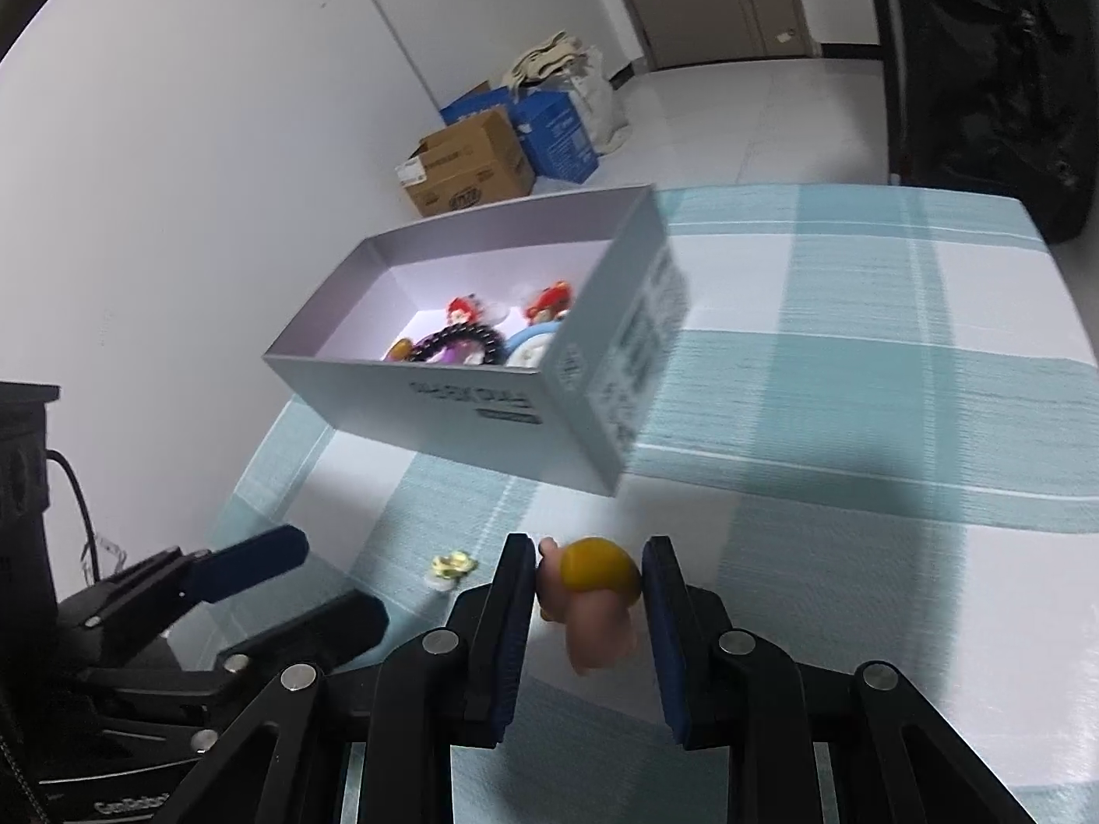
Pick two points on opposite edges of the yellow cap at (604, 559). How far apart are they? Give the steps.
Physical size ≈ 1.2 cm
Edge pixels: (597, 589), (609, 540)
Size in pixels = √((609 - 597)² + (589 - 540)²) = 50 px
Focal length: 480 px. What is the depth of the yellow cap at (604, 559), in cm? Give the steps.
Distance = focal length · physical size / size in pixels = 480 · 1.2 / 50 = 11.5 cm
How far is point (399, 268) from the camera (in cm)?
25.5
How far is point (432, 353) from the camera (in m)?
0.216
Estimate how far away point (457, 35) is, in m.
1.050
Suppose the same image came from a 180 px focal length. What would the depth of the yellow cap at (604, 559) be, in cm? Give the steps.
Distance = focal length · physical size / size in pixels = 180 · 1.2 / 50 = 4.3 cm
